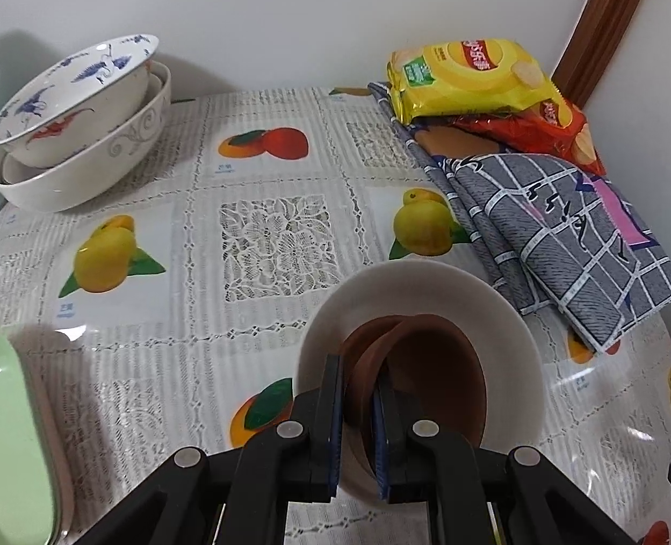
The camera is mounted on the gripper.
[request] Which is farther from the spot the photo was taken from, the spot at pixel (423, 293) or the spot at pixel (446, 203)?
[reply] As for the spot at pixel (423, 293) and the spot at pixel (446, 203), the farther away is the spot at pixel (446, 203).
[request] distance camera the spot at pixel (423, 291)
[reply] Seen from the camera, the spot at pixel (423, 291) lies at a depth of 16.8 cm.
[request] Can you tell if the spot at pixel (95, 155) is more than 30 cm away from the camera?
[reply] Nope
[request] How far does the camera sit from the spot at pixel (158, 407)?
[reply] The camera is separated from the spot at pixel (158, 407) by 15.9 cm.
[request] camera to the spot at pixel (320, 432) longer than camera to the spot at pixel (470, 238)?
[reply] Nope
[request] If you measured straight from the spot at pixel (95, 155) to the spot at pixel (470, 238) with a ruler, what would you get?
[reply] Measured in 3D, the distance from the spot at pixel (95, 155) to the spot at pixel (470, 238) is 29.2 cm.
